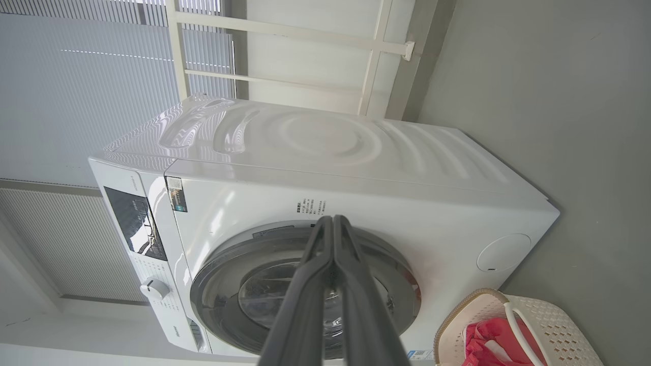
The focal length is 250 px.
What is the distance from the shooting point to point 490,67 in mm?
709

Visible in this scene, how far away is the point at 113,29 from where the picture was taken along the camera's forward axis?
1103 millimetres

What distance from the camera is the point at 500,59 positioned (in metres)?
0.671

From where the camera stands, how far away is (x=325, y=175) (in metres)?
0.439

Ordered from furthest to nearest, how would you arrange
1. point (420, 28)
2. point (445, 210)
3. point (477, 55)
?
point (420, 28), point (477, 55), point (445, 210)

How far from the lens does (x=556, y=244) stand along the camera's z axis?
0.477m

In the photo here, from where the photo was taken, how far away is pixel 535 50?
553 millimetres

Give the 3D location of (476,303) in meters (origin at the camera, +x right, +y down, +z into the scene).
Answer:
(0.314, 0.210, 0.509)

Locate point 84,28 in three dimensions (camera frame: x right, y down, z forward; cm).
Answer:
(-111.3, -80.7, 108.9)

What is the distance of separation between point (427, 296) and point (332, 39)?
3.536 ft

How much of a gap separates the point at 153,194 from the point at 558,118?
0.781m

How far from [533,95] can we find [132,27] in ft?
5.149

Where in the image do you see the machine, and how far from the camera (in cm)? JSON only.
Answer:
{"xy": [330, 148], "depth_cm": 53.9}

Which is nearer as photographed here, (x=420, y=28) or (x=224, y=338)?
(x=224, y=338)

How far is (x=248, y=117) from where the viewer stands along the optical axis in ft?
2.124

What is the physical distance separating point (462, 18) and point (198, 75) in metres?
1.146

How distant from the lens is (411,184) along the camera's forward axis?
44.6 cm

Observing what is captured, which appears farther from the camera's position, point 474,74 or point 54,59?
point 54,59
